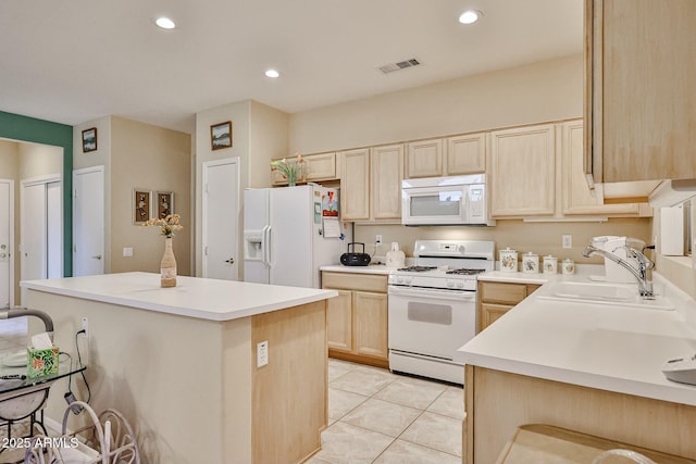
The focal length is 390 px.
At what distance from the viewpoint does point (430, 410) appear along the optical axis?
108 inches

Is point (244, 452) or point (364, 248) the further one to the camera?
point (364, 248)

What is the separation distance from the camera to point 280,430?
1.94 metres

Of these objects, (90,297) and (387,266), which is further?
(387,266)

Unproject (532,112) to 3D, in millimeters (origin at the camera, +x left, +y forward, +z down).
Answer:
(-1647, 3514, -1069)

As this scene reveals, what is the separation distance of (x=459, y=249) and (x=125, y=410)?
9.54 ft

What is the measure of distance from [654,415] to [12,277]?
8302 millimetres

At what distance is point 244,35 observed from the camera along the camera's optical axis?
3.01 m

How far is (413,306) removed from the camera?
11.0ft

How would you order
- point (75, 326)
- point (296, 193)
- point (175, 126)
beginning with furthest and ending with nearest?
1. point (175, 126)
2. point (296, 193)
3. point (75, 326)

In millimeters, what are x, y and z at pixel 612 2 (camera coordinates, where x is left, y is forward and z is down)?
(-561, 833, -486)

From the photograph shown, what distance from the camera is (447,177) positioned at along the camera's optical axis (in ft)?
11.5

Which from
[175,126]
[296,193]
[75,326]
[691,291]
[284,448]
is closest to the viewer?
[691,291]

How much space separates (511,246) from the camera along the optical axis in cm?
359

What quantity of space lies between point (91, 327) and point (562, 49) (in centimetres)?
396

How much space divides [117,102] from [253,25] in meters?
2.58

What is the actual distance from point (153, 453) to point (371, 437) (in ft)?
3.92

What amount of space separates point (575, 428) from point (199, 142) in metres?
4.83

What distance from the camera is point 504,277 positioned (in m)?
3.07

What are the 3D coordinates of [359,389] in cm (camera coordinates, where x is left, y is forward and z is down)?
(-9, 313, 125)

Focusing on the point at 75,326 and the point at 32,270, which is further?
the point at 32,270

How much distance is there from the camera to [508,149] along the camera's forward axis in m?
3.30

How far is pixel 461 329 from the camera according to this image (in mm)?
3115
